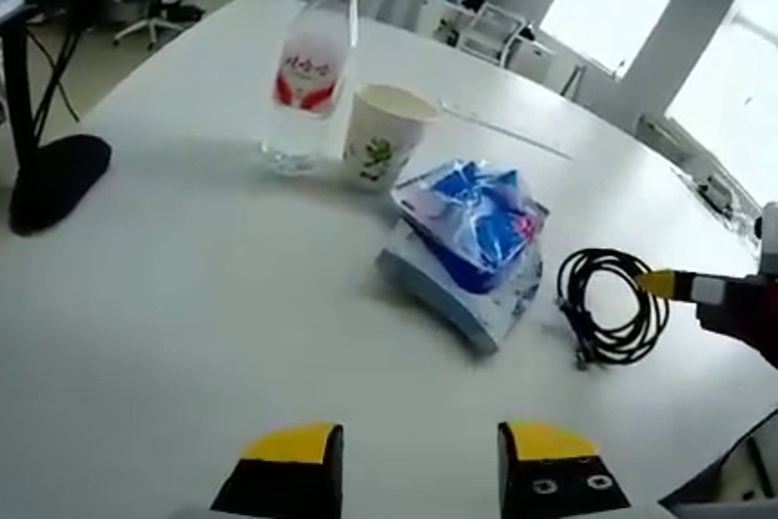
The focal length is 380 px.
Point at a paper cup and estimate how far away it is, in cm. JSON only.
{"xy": [392, 117], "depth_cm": 27.5}
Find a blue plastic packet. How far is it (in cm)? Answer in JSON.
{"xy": [459, 229], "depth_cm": 28.1}
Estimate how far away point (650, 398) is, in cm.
28.9
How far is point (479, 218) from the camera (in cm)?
33.0
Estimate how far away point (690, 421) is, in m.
0.286
